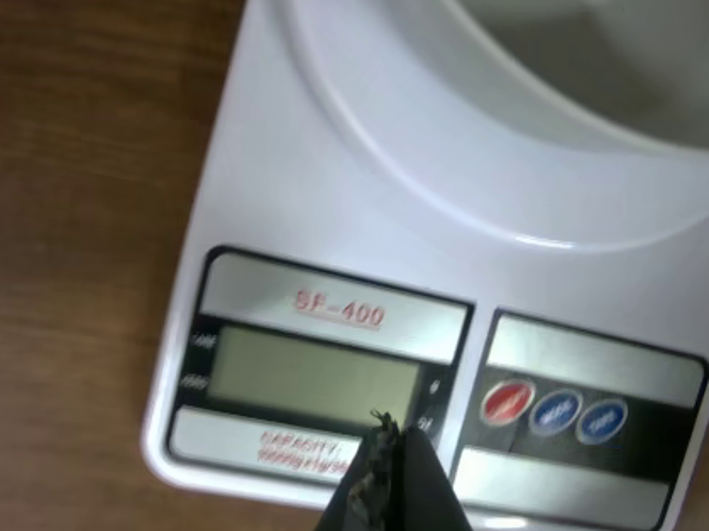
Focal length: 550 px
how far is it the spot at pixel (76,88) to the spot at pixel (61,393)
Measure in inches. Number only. 3.2
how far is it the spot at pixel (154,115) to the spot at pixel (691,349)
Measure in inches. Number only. 6.5
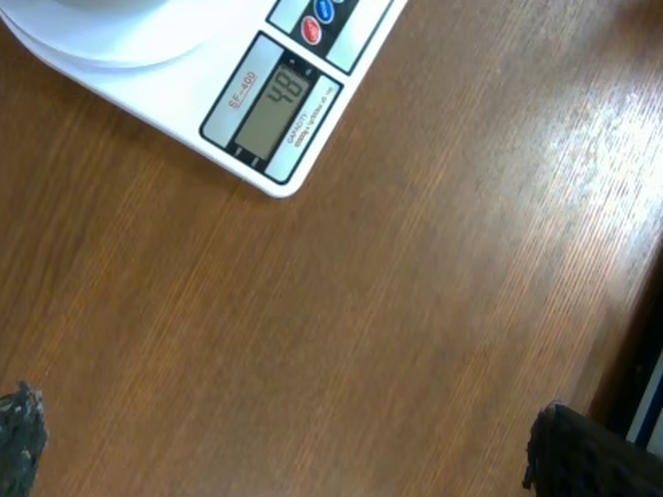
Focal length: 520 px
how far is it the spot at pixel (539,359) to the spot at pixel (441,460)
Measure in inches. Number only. 3.3
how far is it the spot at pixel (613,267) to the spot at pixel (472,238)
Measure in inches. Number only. 3.6
